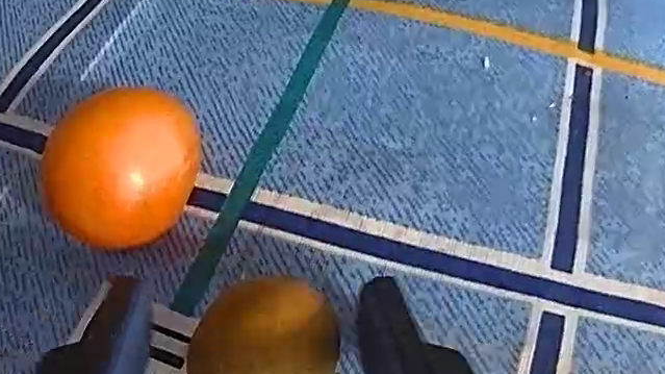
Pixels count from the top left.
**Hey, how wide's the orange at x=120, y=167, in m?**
0.035 m

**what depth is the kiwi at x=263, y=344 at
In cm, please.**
10.5 cm

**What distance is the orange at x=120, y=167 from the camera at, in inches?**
5.1 in

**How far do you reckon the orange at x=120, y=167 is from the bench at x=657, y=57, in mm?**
160 mm

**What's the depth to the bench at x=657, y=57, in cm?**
16.8 cm

